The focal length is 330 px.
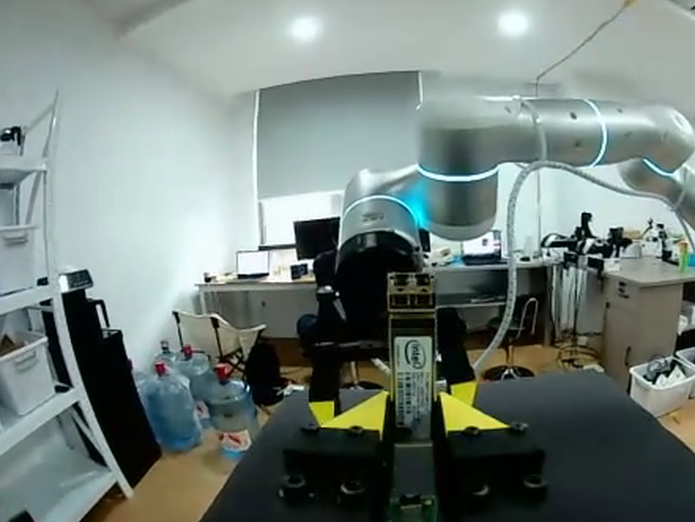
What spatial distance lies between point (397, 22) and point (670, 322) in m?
2.75

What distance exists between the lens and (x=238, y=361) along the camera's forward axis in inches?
86.27

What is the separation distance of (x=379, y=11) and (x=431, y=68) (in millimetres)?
1094

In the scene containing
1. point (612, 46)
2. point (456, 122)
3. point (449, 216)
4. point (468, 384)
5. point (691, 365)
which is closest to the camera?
point (468, 384)

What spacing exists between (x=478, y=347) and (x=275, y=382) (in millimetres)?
1689

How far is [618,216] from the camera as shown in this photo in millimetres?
2380

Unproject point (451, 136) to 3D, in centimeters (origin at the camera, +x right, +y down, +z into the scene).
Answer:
(10.6, -13.4, 32.2)

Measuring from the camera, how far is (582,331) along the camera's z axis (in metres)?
1.89

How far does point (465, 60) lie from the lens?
247.8cm

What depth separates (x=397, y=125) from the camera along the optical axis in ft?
9.46

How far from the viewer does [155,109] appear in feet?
6.69

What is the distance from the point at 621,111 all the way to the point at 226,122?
3.44 m

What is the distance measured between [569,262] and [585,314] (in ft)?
1.41

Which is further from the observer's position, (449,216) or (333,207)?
(333,207)

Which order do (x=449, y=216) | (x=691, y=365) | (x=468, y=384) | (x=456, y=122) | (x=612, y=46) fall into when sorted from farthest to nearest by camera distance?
(x=612, y=46), (x=691, y=365), (x=449, y=216), (x=456, y=122), (x=468, y=384)

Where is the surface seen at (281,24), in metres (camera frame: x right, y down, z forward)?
(-0.562, -1.668, 1.906)

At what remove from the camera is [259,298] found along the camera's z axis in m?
3.26

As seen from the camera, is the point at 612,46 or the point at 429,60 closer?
the point at 612,46

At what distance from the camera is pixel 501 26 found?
181.3 centimetres

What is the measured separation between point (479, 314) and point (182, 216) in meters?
2.66

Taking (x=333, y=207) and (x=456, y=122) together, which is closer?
(x=456, y=122)

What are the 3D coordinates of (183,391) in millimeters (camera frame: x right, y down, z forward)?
(-914, 676, 1536)

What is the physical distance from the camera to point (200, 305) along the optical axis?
2671mm
